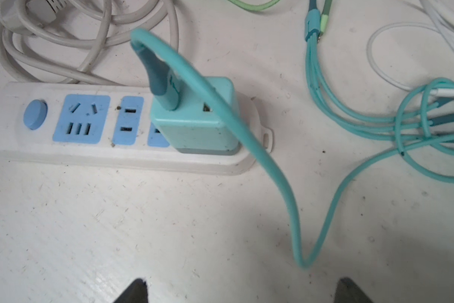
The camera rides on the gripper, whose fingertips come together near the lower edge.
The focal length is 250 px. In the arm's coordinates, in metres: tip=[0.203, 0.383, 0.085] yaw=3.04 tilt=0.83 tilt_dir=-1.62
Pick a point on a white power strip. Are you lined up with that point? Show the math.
White power strip: at (117, 153)
Spot straight below the gripper: (247, 273)
Gap right in the image ≈ -0.084 m
Gap up in the image ≈ 0.069 m
Image right, in the arm's axes = (cos(yaw), sin(yaw)) = (cos(3.04), sin(3.04)) = (-0.995, 0.101)
Image up, in the arm's axes = (-sin(yaw), cos(yaw)) = (-0.101, -0.995)
Move = gap right × image right + gap up × image up = -0.084 × (-0.995, 0.101) + 0.069 × (-0.101, -0.995) = (0.077, -0.077) m
New position = tip + move = (0.203, 0.383) + (0.077, -0.077) = (0.280, 0.306) m
Length of the move = √(0.077² + (-0.077)²) = 0.109 m
Lined up (within 0.02 m)? 0.109 ≥ 0.02, so no
